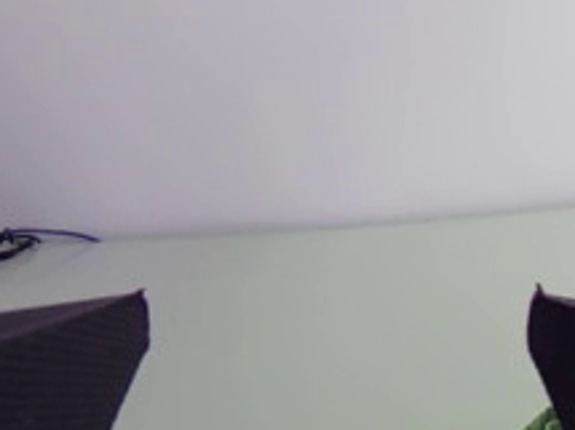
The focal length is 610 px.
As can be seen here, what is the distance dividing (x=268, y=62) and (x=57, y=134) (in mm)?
309

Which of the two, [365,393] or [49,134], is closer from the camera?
[365,393]

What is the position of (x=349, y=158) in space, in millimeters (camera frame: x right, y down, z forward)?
(80, -73, 785)

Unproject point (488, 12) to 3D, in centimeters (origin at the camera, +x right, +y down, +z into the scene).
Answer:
(25.7, -25.9, 72.1)

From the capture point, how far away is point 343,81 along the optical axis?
2.482ft

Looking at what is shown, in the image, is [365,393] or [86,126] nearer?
[365,393]

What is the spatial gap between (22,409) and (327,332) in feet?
1.520

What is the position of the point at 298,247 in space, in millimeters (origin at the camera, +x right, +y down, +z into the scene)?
(13, 39, 741)

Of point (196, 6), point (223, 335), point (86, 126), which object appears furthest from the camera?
point (86, 126)

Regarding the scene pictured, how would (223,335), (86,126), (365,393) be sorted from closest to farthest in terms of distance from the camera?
(365,393), (223,335), (86,126)

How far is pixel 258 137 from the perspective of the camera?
30.81 inches

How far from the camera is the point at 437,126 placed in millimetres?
768

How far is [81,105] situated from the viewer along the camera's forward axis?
780 mm

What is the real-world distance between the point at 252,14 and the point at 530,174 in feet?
1.407

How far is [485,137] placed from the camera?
76.9 centimetres

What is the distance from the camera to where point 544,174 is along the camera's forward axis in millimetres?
780

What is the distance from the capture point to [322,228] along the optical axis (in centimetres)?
81.3

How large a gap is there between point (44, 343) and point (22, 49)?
0.799 meters

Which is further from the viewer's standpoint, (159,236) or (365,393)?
(159,236)

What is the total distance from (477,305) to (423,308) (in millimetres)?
50

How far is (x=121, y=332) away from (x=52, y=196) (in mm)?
785

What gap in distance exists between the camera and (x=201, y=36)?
747mm

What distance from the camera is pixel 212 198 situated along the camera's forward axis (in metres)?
0.809
